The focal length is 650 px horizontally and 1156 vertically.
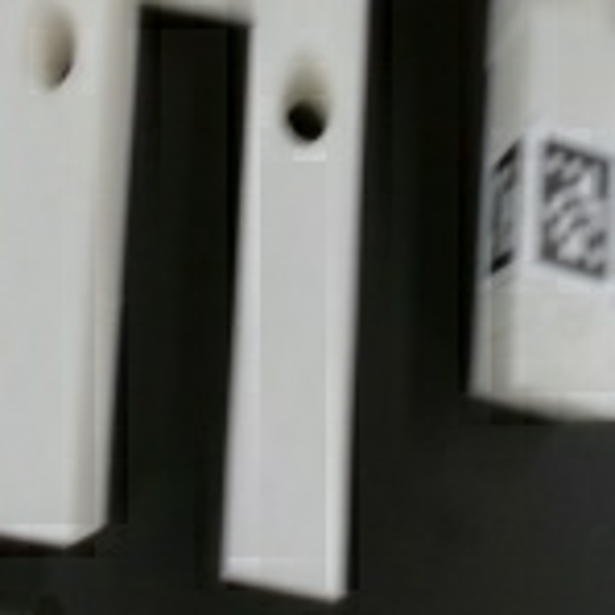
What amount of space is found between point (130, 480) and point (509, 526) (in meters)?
0.115

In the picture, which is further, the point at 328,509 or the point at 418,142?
the point at 418,142

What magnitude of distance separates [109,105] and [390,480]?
0.337 feet

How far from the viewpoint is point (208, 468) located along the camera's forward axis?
19.8cm

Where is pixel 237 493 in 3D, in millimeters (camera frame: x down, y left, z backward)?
(27, 18, -168)

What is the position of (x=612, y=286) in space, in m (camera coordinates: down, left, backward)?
(-0.003, -0.080, -0.173)

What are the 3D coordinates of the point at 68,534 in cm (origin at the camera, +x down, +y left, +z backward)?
(3.3, 6.2, -16.7)

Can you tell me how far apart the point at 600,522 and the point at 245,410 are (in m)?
0.110

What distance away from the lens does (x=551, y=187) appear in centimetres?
17.5

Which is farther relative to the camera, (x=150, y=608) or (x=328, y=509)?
(x=150, y=608)

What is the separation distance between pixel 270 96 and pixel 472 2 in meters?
0.074

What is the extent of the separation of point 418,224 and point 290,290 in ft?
0.170

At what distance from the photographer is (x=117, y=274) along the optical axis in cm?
19.8

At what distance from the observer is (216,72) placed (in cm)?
20.7

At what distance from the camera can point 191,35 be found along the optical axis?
0.208 meters

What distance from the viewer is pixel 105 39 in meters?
0.179

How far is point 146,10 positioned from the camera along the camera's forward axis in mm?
207

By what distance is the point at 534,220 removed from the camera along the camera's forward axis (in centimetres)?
17.4

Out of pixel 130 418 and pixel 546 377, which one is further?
pixel 130 418

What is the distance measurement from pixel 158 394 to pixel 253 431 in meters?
0.044

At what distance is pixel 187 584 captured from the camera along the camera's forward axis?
0.640 feet
